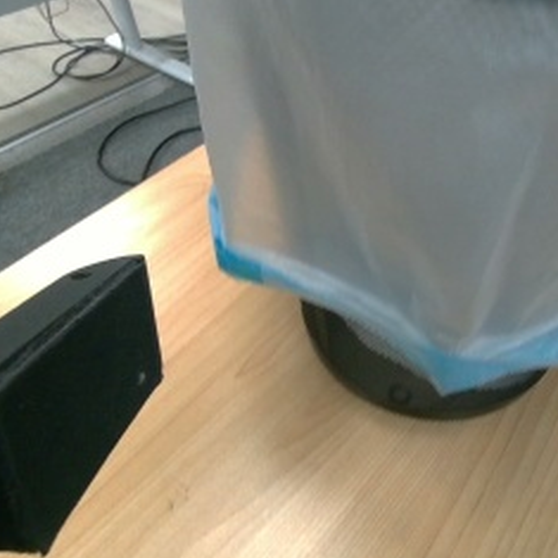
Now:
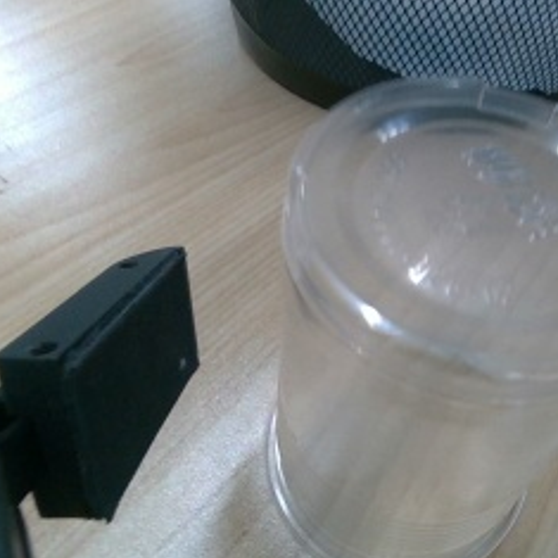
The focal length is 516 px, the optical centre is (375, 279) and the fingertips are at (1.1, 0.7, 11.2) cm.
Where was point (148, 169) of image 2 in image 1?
[271, 470]
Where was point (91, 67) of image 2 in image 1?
[219, 381]
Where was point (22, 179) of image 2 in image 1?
[198, 486]
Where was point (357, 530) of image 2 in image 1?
out of view
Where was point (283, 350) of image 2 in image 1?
out of view
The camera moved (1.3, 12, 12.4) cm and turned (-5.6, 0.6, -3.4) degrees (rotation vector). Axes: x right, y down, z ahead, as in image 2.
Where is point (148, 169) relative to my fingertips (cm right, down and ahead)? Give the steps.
Same point in image 1: (271, 470)
Lens distortion: small
With the camera's turn undone = (271, 470) rotated by (5.6, -0.6, 3.4) degrees = (259, 408)
Parallax in y = 408 - 169 = 239 px
Pixels from centre = 408 - 279 = 129 px
Depth = (focal length * move down - pixels from centre * move ahead) / parallax = (516 * 12 - 129 * 12.4) / 239 = (6192 - 1599.6) / 239 = 4592.4 / 239 = 19.2 cm
Right of the camera = (x - centre x) * depth / focal length = (148 - 375) * 19.2 / 516 = -8.4 cm
Down from the camera = (y - centre y) * depth / focal length = (169 - 279) * 19.2 / 516 = -4.1 cm
From the fingertips = (right, down, depth) - fingertips = (-8.4, -4.1, 19.2) - (1.1, 0.7, 11.2) = (-9.5, -4.8, 8.0) cm
Is that point where the fingertips would close? no
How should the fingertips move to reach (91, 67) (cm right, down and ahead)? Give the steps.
Same point in image 1: (219, 381)
Lens distortion: small
With the camera's turn undone = (219, 381) rotated by (5.6, -0.6, 3.4) degrees = (211, 320)
Parallax in y = 320 - 67 = 253 px
Pixels from centre = 320 - 279 = 41 px
Depth = (focal length * move down - pixels from centre * move ahead) / parallax = (516 * 12 - 41 * 12.4) / 253 = (6192 - 508.4) / 253 = 5683.6 / 253 = 22.5 cm
Right of the camera = (x - centre x) * depth / focal length = (91 - 375) * 22.5 / 516 = -12.4 cm
Down from the camera = (y - centre y) * depth / focal length = (67 - 279) * 22.5 / 516 = -9.2 cm
From the fingertips = (right, down, depth) - fingertips = (-12.4, -9.2, 22.5) - (1.1, 0.7, 11.2) = (-13.5, -9.9, 11.3) cm
Is that point where the fingertips would close? no
